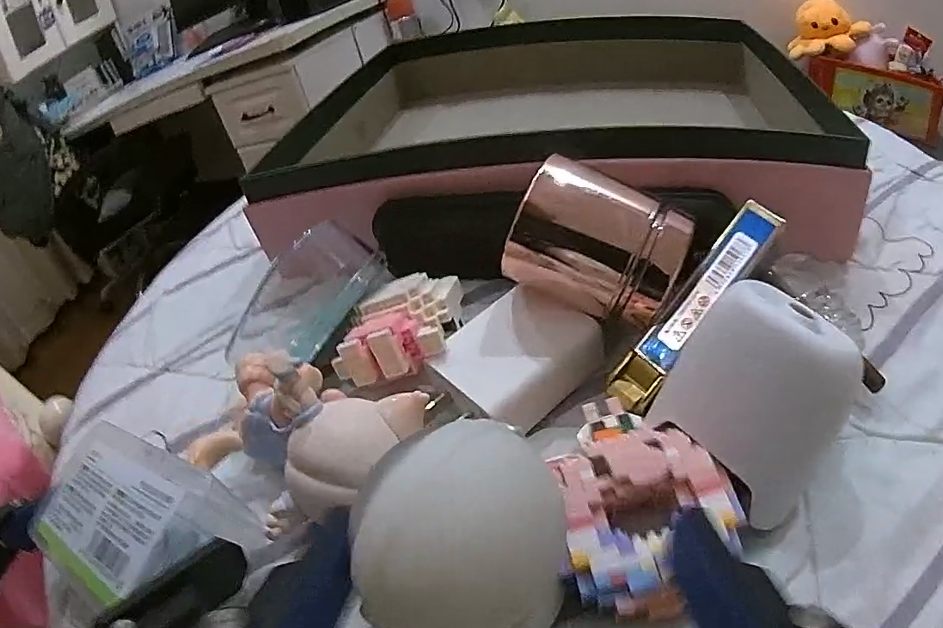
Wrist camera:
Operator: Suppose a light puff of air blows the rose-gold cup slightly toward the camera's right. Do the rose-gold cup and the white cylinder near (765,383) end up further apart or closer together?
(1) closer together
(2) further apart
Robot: 1
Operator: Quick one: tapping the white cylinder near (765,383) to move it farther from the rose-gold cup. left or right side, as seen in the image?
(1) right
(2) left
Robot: 2
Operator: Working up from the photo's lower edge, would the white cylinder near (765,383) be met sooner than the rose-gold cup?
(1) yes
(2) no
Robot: 1
